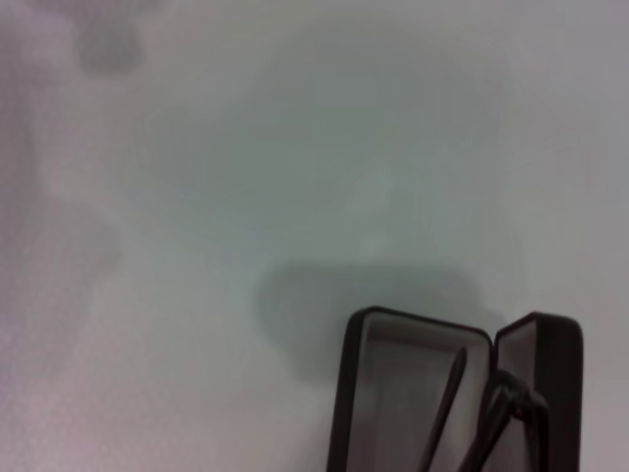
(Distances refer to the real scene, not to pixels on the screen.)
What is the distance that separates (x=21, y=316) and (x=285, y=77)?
13.2cm

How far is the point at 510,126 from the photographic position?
0.929ft

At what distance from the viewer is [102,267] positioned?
8.22 inches

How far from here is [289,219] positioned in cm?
23.4

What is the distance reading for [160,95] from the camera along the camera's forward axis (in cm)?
22.3

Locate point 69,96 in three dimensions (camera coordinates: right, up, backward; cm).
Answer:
(-8.8, 4.9, -21.0)

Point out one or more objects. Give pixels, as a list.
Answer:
- black glasses (485,415)

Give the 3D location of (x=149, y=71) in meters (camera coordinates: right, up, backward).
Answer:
(-0.064, 0.062, -0.223)

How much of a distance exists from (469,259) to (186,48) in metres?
0.146

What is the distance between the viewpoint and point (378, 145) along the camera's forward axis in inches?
10.00

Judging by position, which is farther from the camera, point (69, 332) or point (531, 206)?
point (531, 206)

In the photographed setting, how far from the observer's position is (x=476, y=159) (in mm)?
273

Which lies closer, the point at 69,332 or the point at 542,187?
the point at 69,332

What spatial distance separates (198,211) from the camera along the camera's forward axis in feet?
0.728

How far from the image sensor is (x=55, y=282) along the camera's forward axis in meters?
0.203

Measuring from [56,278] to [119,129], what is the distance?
57 millimetres

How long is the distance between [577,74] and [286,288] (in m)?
0.193
